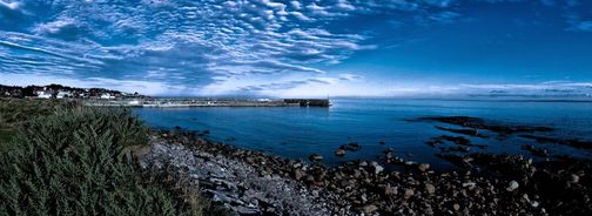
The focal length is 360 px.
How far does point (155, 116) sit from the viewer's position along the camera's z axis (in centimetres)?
6501

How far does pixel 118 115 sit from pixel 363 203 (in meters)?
10.2

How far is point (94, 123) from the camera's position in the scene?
11.0m

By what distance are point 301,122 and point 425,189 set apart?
38.7 m

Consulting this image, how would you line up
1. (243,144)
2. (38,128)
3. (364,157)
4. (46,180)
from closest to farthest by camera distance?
1. (46,180)
2. (38,128)
3. (364,157)
4. (243,144)

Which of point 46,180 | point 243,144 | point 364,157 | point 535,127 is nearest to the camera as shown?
point 46,180

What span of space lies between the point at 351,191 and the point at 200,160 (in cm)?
771

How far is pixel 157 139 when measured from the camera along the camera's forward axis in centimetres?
2473

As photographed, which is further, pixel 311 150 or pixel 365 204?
pixel 311 150

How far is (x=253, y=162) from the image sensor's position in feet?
66.8

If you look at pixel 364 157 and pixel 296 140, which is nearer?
pixel 364 157

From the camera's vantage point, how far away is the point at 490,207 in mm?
12907

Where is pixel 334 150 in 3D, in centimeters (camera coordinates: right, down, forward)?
(281, 318, 2673)

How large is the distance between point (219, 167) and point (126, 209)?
10.8 m

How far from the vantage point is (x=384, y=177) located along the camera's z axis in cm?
1721

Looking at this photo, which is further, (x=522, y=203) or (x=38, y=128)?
(x=522, y=203)

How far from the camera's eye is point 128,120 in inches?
584

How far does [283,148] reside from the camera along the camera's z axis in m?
28.0

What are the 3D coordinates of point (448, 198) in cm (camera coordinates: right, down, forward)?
(569, 342, 1366)

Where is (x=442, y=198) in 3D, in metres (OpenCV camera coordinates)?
(5.47, 3.42, 13.65)

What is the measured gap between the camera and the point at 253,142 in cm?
3160

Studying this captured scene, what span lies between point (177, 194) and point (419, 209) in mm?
8535

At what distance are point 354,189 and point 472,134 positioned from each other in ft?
99.1
